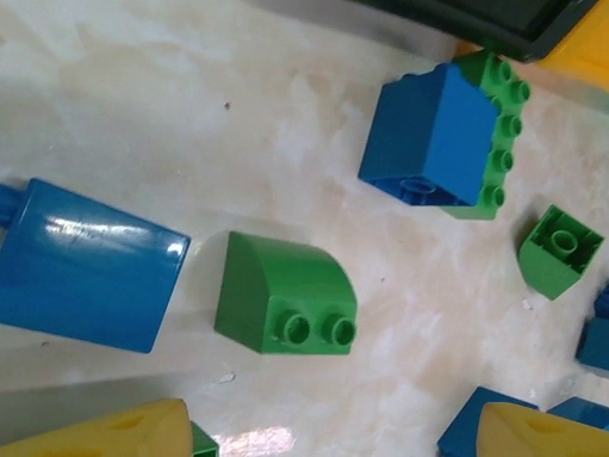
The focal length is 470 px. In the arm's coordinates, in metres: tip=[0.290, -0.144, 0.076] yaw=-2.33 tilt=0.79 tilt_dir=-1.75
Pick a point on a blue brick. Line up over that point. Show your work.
Blue brick: pixel (78, 266)
Where the gripper would land: (199, 356)
Error right in the image ≈ -0.035 m
Error up in the image ≈ 0.030 m
Image right, in the arm's axes = (cos(yaw), sin(yaw)) = (cos(-2.33), sin(-2.33)) = (-0.688, -0.725)
Image up, in the arm's axes = (-sin(yaw), cos(yaw)) = (0.725, -0.688)
Move = error right * image right + error up * image up = -0.035 * (-0.688, -0.725) + 0.030 * (0.725, -0.688) = (0.046, 0.005) m
Goal = tip + move = (0.290, -0.144) + (0.046, 0.005) = (0.336, -0.139) m
Distance to move = sqrt(0.046^2 + 0.005^2) = 0.046 m
Lined up already (within 0.02 m)? 0.046 >= 0.02, so no
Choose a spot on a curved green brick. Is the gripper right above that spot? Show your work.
Curved green brick: pixel (286, 295)
Where the gripper would land: (199, 356)
Error right in the image ≈ 0.012 m
Error up in the image ≈ 0.021 m
Image right, in the arm's axes = (cos(yaw), sin(yaw)) = (cos(-2.33), sin(-2.33)) = (-0.688, -0.725)
Image up, in the arm's axes = (-sin(yaw), cos(yaw)) = (0.725, -0.688)
Move = error right * image right + error up * image up = 0.012 * (-0.688, -0.725) + 0.021 * (0.725, -0.688) = (0.007, -0.023) m
Goal = tip + move = (0.290, -0.144) + (0.007, -0.023) = (0.297, -0.167) m
Distance to move = sqrt(0.007^2 + (-0.023)^2) = 0.024 m
Lined up (within 0.02 m)? 0.024 >= 0.02, so no
